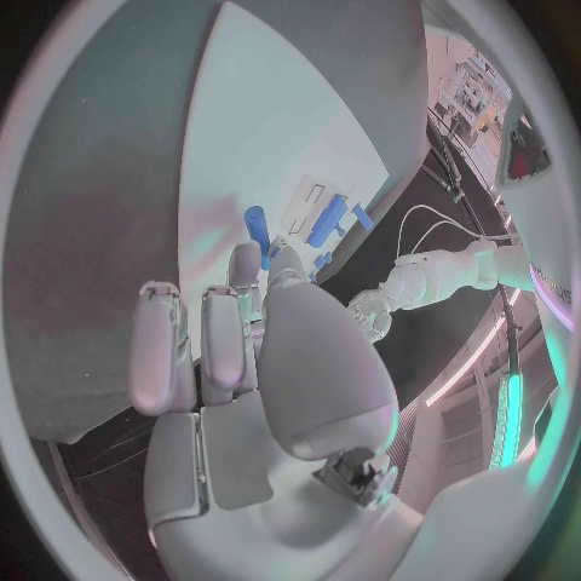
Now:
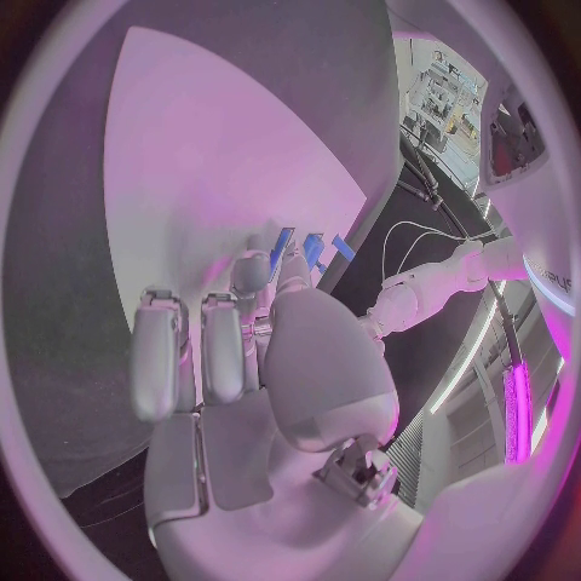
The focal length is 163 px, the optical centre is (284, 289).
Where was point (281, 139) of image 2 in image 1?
[324, 112]
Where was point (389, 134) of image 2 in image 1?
[416, 118]
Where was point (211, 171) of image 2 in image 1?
[270, 128]
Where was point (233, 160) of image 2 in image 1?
[287, 122]
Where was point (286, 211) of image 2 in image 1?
[319, 171]
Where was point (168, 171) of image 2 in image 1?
[240, 121]
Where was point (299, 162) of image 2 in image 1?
[335, 132]
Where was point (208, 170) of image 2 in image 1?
[269, 126]
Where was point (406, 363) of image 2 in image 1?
[409, 347]
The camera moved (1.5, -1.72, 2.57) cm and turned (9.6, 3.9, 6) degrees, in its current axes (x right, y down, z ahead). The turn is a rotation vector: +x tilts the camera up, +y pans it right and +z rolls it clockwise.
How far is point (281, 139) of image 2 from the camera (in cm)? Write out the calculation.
Same point in image 1: (324, 112)
Lens distortion: too large to triangulate
Depth ≈ 9.0 cm
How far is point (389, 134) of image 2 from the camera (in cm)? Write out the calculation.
Same point in image 1: (416, 118)
Lens distortion: too large to triangulate
Depth ≈ 20.8 cm
